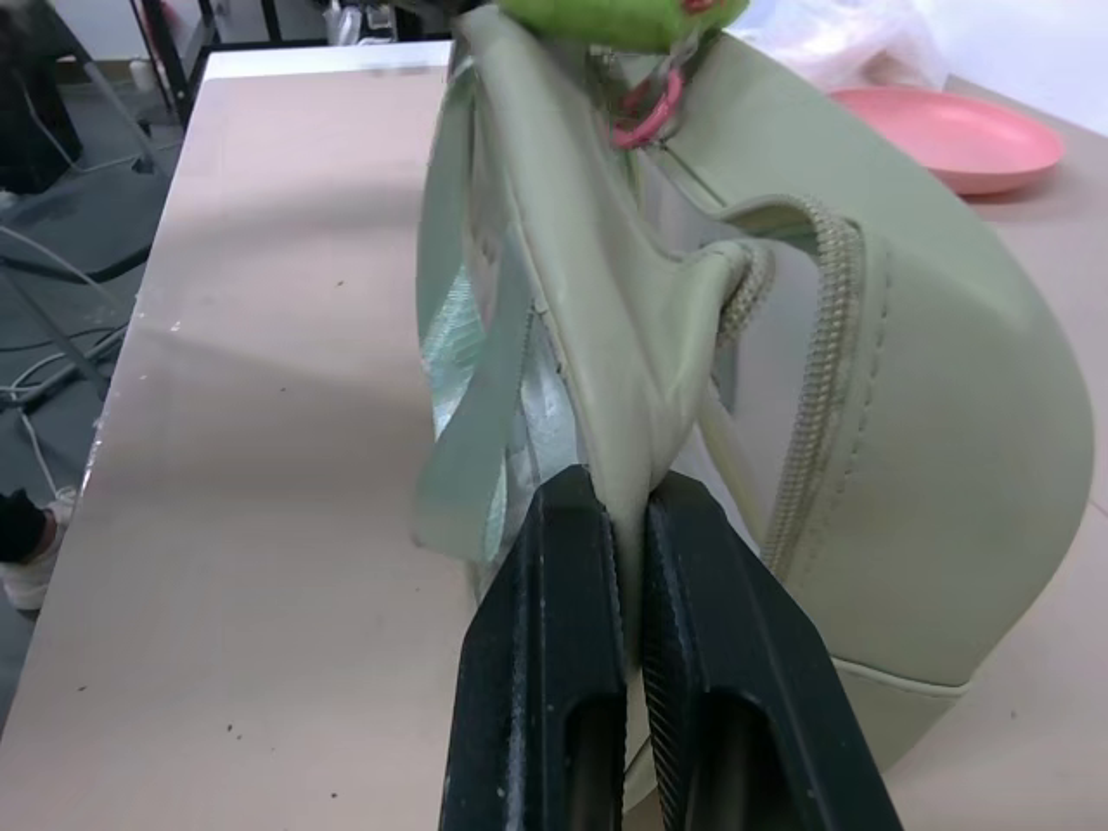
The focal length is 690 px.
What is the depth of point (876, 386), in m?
0.090
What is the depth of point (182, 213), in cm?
45.0
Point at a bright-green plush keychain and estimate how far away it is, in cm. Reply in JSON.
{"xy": [620, 25], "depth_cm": 15.3}
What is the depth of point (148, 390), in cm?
31.3
